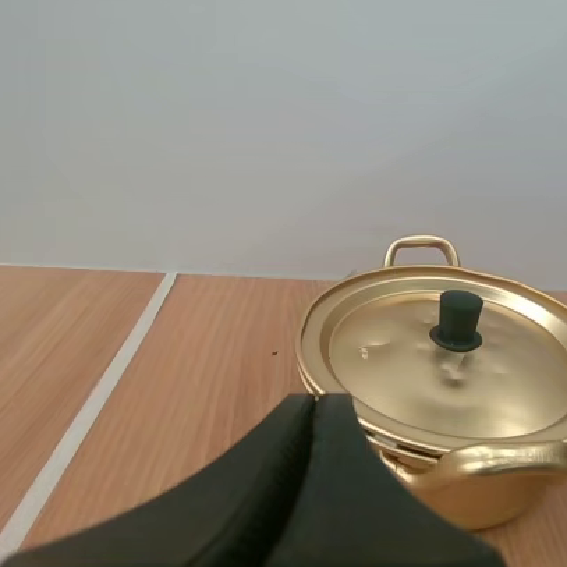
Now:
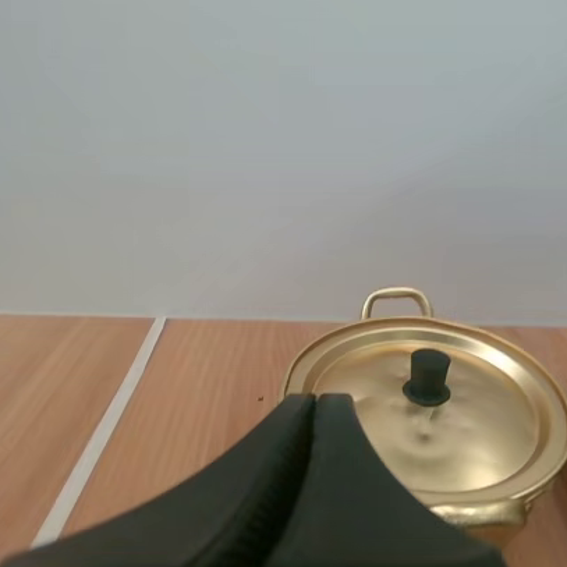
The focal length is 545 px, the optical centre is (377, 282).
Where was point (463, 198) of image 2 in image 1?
[492, 148]
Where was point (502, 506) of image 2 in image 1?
[547, 448]
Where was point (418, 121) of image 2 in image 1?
[447, 62]
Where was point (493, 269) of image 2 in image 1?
[522, 227]
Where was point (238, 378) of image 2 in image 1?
[251, 332]
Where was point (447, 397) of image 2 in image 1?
[479, 343]
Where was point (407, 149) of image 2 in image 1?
[434, 93]
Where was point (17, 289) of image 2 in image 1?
[23, 239]
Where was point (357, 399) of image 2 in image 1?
[380, 343]
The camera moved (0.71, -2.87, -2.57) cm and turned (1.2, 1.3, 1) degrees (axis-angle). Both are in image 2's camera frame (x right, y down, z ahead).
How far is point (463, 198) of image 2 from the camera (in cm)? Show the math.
Same point in image 1: (492, 148)
Lens distortion: small
With the camera's turn undone = (492, 148) rotated by (-1.2, -1.3, -1) degrees = (476, 159)
Parallax in y = 159 - 198 = -39 px
Pixels from centre = 159 - 282 = -123 px
Depth = (focal length * move down - pixels from centre * move ahead) / parallax = (545 * (-2.87) - (-123) * (-2.57)) / (-39) = (-1564.15 - 316.11) / (-39) = -1880.26 / (-39) = 48.2 cm
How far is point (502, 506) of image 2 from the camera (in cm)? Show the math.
Same point in image 1: (547, 448)
Lens distortion: small
With the camera's turn undone = (547, 448) rotated by (-1.2, -1.3, -1) degrees = (538, 456)
Parallax in y = 456 - 506 = -50 px
Pixels from centre = 456 - 282 = 174 px
Depth = (focal length * move down - pixels from centre * move ahead) / parallax = (545 * (-2.87) - 174 * (-2.57)) / (-50) = (-1564.15 - (-447.18)) / (-50) = -1116.97 / (-50) = 22.3 cm
